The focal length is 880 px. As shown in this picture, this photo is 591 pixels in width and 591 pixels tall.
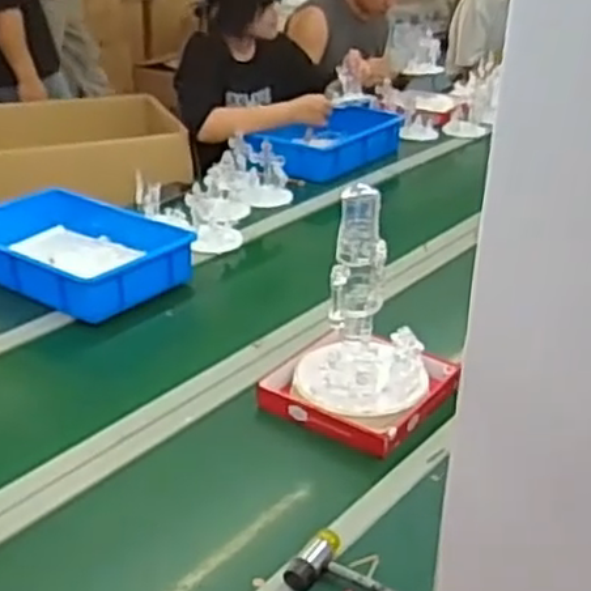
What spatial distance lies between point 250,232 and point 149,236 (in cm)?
20.7

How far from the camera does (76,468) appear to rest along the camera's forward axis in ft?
3.829

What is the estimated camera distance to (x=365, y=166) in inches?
90.92

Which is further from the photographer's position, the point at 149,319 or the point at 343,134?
the point at 343,134

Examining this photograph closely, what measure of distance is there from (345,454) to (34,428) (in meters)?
0.491

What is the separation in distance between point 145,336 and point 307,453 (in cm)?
40.3

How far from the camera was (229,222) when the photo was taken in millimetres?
1891

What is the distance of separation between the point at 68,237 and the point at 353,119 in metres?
0.842

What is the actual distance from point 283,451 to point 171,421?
0.579 feet

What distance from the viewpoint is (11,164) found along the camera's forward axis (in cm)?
208.4

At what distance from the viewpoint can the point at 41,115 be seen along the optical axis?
2.563 metres

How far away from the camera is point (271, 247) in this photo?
2.156 m

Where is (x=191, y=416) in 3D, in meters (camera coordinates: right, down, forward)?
(-0.149, 0.175, 1.282)

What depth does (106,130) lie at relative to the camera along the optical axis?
2599 mm

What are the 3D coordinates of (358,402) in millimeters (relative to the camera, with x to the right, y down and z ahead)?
(90, 153, 1251)

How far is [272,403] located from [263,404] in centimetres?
1.5

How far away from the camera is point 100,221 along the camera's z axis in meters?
1.853

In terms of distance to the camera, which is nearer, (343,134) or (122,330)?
(122,330)

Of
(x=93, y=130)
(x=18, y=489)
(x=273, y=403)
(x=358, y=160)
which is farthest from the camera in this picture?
(x=93, y=130)

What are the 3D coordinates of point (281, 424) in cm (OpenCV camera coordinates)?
(-2.1, 19.5, 132.7)

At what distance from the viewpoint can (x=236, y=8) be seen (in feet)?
7.519

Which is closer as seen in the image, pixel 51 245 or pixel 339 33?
pixel 51 245

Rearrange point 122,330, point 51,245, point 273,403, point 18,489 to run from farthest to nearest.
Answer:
1. point 51,245
2. point 122,330
3. point 273,403
4. point 18,489
